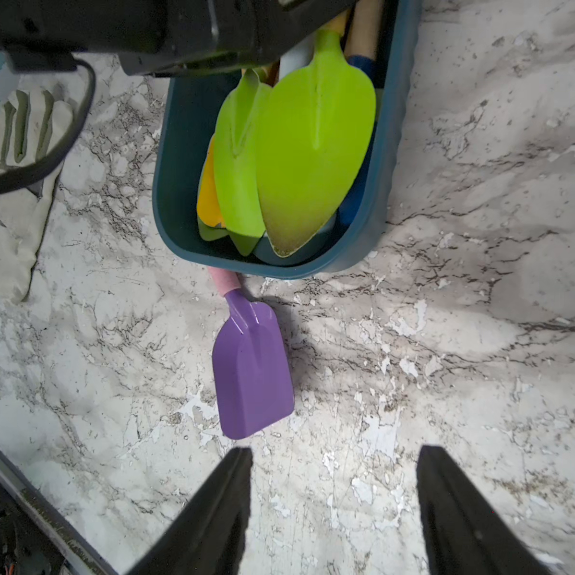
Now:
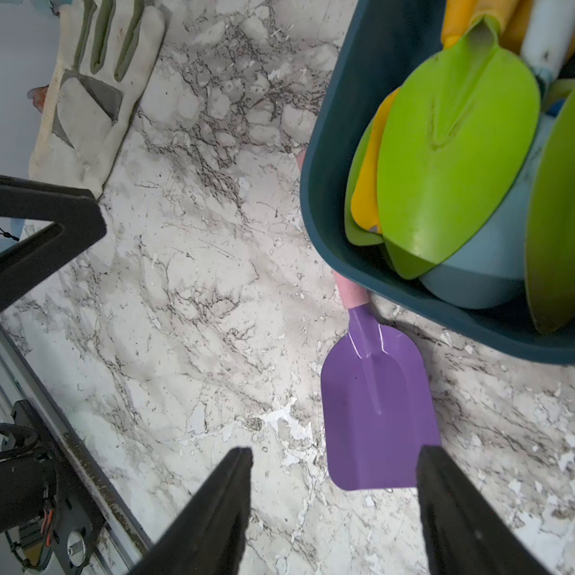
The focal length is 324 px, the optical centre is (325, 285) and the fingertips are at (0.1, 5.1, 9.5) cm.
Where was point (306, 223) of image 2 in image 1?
[161, 235]
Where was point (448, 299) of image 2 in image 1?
[272, 262]
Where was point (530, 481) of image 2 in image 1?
[367, 389]
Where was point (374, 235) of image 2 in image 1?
[220, 229]
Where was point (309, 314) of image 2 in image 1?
[203, 311]
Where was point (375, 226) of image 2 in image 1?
[220, 223]
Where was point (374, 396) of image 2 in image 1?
[254, 360]
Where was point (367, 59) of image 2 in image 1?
[189, 108]
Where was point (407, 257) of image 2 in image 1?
[243, 238]
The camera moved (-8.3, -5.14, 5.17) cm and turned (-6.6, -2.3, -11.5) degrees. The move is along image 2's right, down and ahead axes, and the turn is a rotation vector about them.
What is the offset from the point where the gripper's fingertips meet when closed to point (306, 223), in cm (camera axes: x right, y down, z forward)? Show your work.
Same point in image 1: (161, 235)
Lens distortion: small
Corrected for the turn = (161, 235) rotated by (6.6, 2.3, 11.5) degrees = (189, 166)
Disparity in x = 189 − 306 = -117 px
Pixels from centre = 189 − 325 = -136 px
Depth = (focal length × move right − pixels from centre × move ahead) / disparity = (324 × (-8.3) − (-136) × 5.17) / (-117) = (-2689.2 − (-703.12)) / (-117) = -1986.08 / (-117) = 17.0 cm
Right of the camera ≈ -1.0 cm
Down from the camera ≈ -3.0 cm
From the fingertips = (right, down, depth) − fingertips = (-1.0, -3.0, 17.0) − (0.1, 5.1, 9.5) = (-1.1, -8.1, 7.5) cm
Between the fingers? no
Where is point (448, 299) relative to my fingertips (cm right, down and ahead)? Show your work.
Same point in image 1: (272, 262)
Lens distortion: small
Corrected for the turn = (272, 262) rotated by (6.6, 2.3, 11.5) degrees = (294, 215)
Disparity in x = 294 − 448 = -154 px
Pixels from centre = 294 − 325 = -31 px
Depth = (focal length × move right − pixels from centre × move ahead) / disparity = (324 × (-8.3) − (-31) × 5.17) / (-154) = (-2689.2 − (-160.27)) / (-154) = -2528.93 / (-154) = 16.4 cm
Right of the camera = (x − centre x) × depth / focal length = (448 − 325) × 16.4 / 324 = 6.2 cm
Down from the camera = (y − centre y) × depth / focal length = (299 − 285) × 16.4 / 324 = 0.7 cm
From the fingertips = (right, down, depth) − fingertips = (6.2, 0.7, 16.4) − (0.1, 5.1, 9.5) = (6.1, -4.4, 6.9) cm
Between the fingers? no
